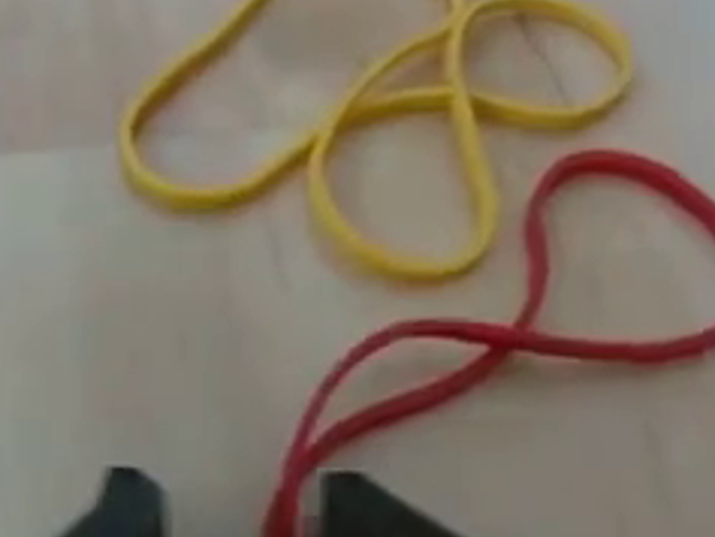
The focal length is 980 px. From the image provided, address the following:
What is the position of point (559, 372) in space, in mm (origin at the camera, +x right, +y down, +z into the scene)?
(24, 13, 129)

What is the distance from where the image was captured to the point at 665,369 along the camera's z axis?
5.23 inches

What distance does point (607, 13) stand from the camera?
17.3 centimetres

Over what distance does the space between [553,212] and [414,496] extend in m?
0.050

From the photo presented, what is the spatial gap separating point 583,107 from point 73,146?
0.245 ft

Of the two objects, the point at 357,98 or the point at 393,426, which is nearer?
the point at 393,426

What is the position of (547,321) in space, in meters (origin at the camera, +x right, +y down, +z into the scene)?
(0.023, 0.007, 0.133)

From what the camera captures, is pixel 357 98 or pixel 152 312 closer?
pixel 152 312

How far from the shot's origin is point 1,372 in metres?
0.110

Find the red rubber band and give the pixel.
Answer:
(632, 167)

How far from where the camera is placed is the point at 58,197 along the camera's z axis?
127mm

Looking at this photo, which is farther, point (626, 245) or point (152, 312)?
point (626, 245)

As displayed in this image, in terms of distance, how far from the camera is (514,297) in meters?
0.134

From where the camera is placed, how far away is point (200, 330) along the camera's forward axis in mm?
120

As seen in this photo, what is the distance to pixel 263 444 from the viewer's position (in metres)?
0.113

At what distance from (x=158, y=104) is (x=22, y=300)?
0.039 meters

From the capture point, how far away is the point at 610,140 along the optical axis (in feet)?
0.510

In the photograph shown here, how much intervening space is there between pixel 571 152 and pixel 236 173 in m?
0.049
